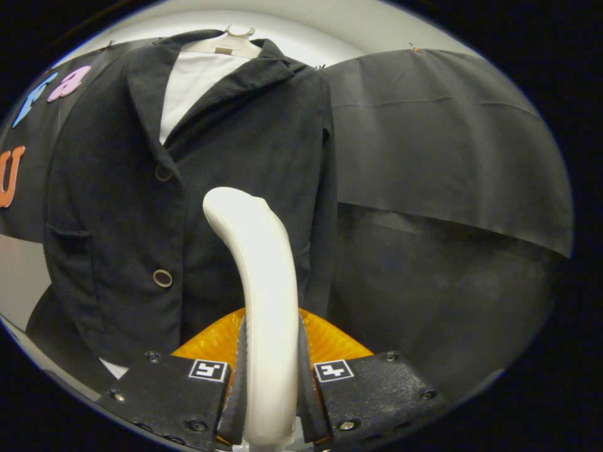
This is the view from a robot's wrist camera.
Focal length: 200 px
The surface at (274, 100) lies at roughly 23 centimetres from the camera.
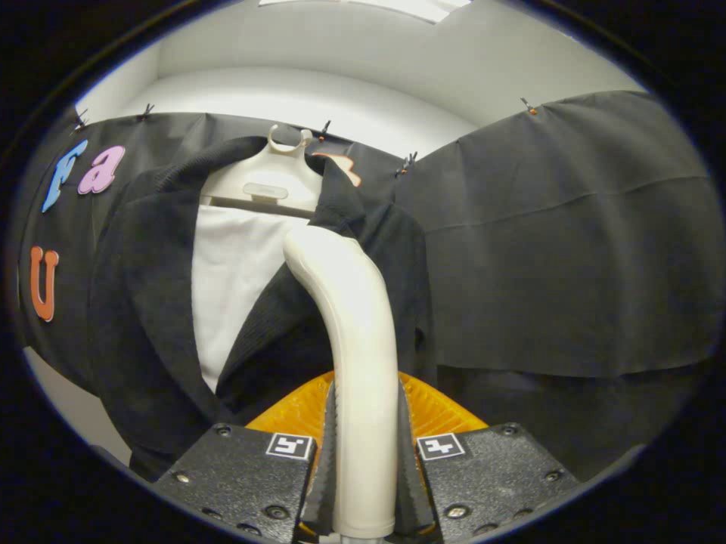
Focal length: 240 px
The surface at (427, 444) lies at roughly 6 centimetres from the camera.
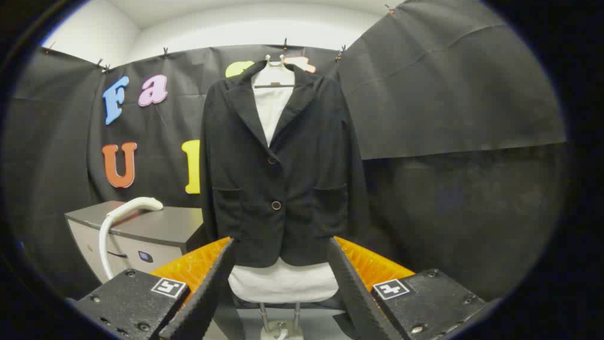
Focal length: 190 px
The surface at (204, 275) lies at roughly 8 centimetres from the camera.
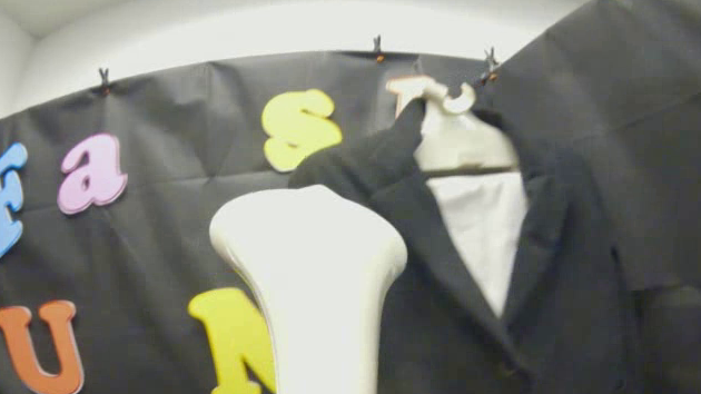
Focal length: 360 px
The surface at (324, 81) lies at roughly 92 centimetres from the camera.
